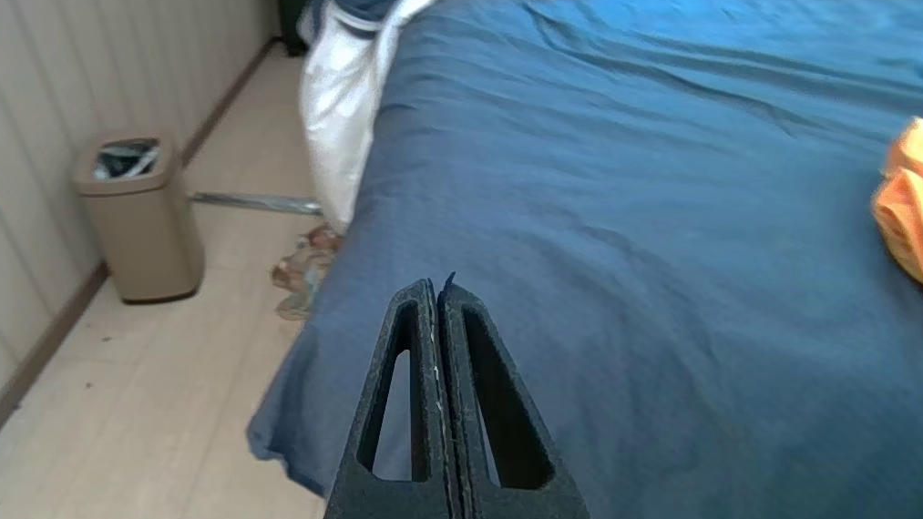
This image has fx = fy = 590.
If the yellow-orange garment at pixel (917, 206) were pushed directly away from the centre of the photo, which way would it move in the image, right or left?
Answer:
right
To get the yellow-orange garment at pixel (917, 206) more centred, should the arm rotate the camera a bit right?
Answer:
yes
